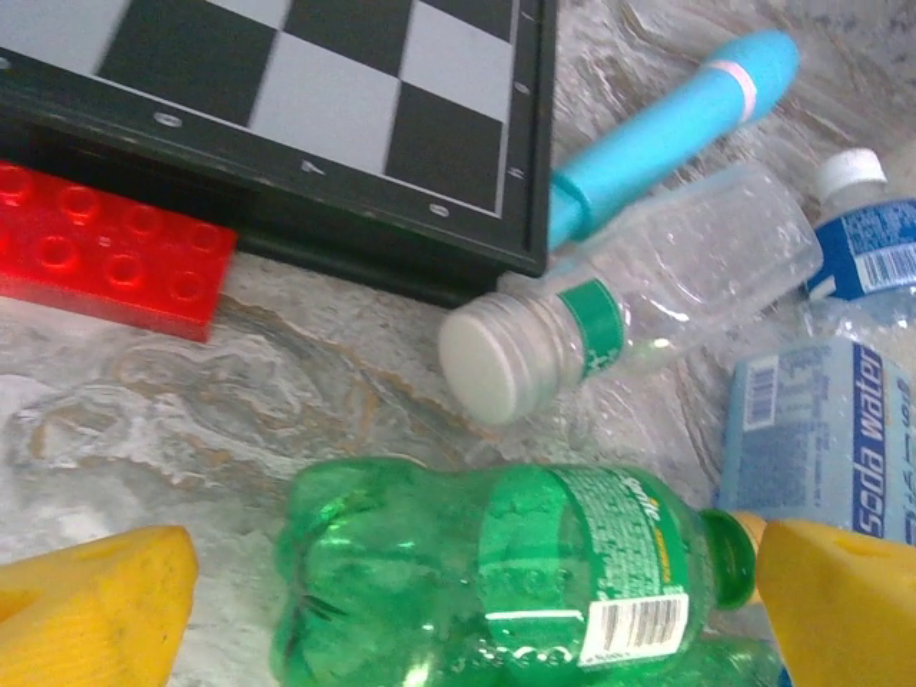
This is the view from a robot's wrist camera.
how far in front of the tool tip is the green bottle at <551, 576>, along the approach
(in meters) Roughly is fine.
0.03 m

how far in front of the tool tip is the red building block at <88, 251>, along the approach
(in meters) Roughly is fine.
0.08 m

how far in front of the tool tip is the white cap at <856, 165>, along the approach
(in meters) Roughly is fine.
0.24 m

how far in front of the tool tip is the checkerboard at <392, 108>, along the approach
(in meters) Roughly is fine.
0.13 m

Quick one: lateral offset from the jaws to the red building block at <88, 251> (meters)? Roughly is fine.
left: 0.10 m

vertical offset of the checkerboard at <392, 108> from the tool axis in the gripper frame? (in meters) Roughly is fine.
up: 0.06 m

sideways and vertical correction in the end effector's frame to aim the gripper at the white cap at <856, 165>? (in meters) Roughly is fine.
right: 0.20 m and up: 0.03 m

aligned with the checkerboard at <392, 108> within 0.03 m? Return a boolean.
false

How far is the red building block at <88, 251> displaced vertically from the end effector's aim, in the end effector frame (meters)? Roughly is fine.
up: 0.03 m

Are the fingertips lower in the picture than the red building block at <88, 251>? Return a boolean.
true

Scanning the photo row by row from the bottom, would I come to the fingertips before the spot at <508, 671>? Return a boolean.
false

